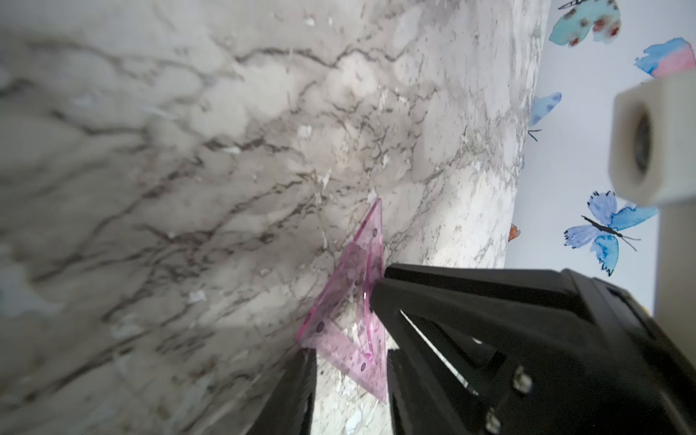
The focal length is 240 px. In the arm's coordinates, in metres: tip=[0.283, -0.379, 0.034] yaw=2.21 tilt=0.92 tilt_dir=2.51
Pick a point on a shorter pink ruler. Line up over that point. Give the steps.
Shorter pink ruler: pixel (359, 358)
Where the gripper would land: (318, 339)
Offset right in the picture ≈ 0.028 m
Offset up in the picture ≈ -0.028 m
Picture right, in the arm's axes = (cos(yaw), sin(yaw)) = (cos(2.21), sin(2.21)) = (-0.597, 0.803)
Picture up, in the arm's axes = (-sin(yaw), cos(yaw)) = (-0.803, -0.597)
Move = offset right × picture right + offset up × picture up = 0.028 × (-0.597, 0.803) + (-0.028) × (-0.803, -0.597) = (0.006, 0.039) m
New position = tip + move = (0.283, -0.379) + (0.006, 0.039) = (0.289, -0.340) m
Length of the move = √(0.006² + 0.039²) = 0.039 m
Lined up to begin with (within 0.02 m)? 0.039 ≥ 0.02, so no
